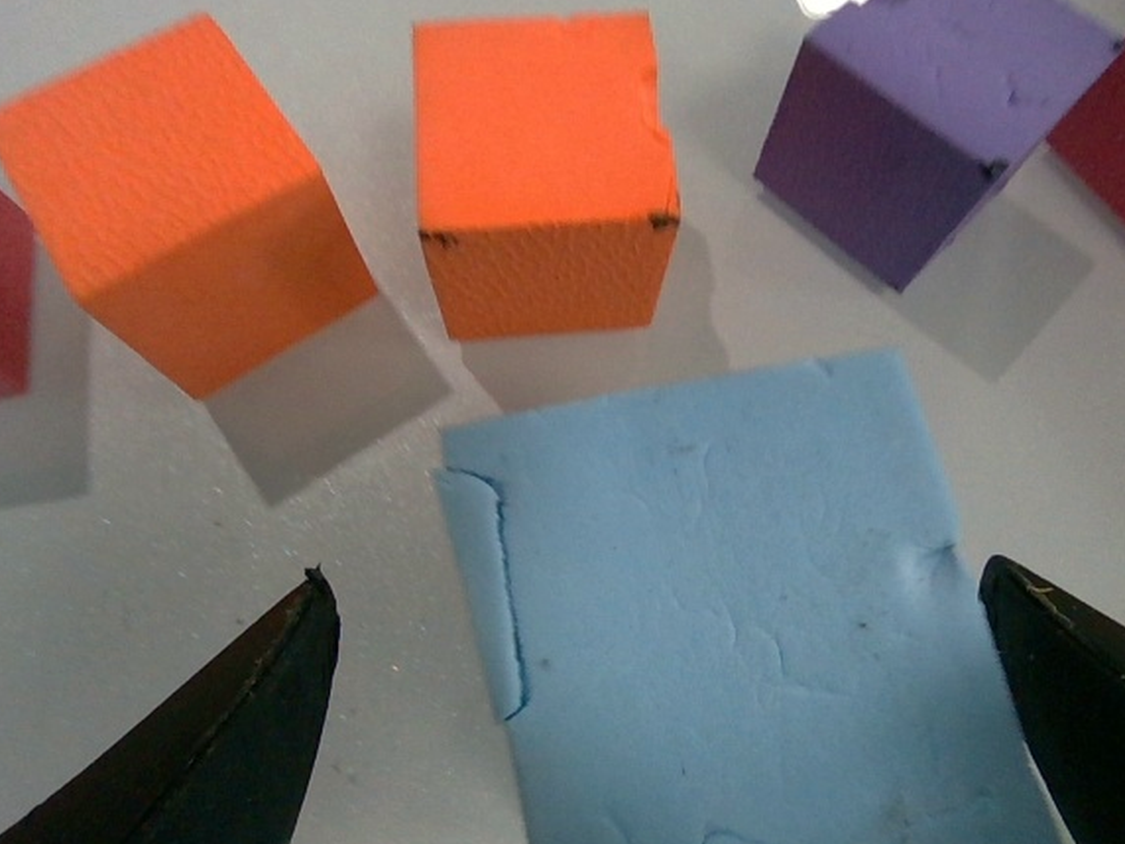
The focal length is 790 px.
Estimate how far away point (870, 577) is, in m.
0.087
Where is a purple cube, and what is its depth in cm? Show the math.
Location: (923, 93)
Endpoints: (833, 15), (1010, 172)
Size in pixels = √((1010 − 833)² + (172 − 15)²) = 237 px
Physical size ≈ 5.8 cm
Depth = focal length × physical size ÷ size in pixels = 790 × 5.8 ÷ 237 = 19.3 cm
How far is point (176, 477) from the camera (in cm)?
21.4
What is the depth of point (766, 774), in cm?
8.0
